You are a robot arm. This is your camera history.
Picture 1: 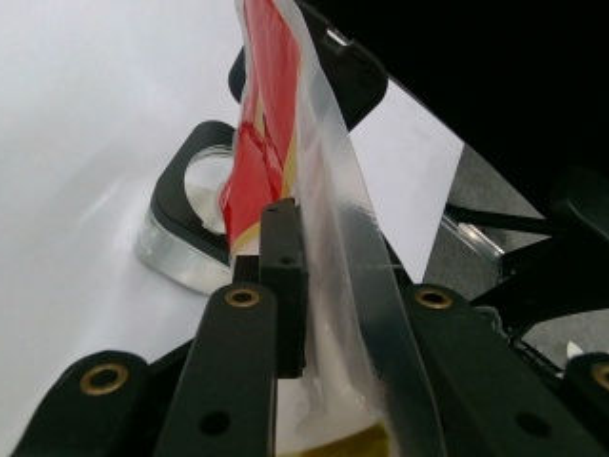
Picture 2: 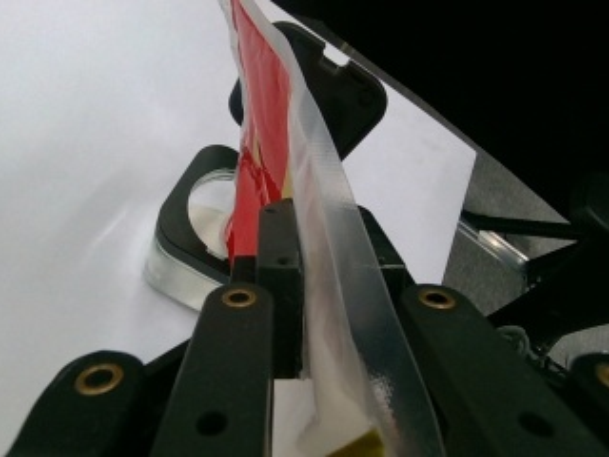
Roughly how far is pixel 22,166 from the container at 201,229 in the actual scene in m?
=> 0.151 m.
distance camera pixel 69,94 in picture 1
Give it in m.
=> 0.287 m.
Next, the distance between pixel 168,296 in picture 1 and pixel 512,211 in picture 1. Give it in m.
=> 1.642 m.
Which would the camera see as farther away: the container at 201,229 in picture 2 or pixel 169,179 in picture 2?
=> Pixel 169,179 in picture 2.
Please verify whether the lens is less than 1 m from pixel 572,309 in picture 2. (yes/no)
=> Yes.
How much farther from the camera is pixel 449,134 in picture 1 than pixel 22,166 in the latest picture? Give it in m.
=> 0.227 m.
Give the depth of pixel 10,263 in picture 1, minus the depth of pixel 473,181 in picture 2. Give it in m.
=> -1.330 m.
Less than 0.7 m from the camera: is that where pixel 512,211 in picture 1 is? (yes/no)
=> No.
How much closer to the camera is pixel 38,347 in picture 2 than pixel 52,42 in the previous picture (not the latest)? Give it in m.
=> 0.066 m.
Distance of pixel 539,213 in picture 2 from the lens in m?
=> 1.632 m.
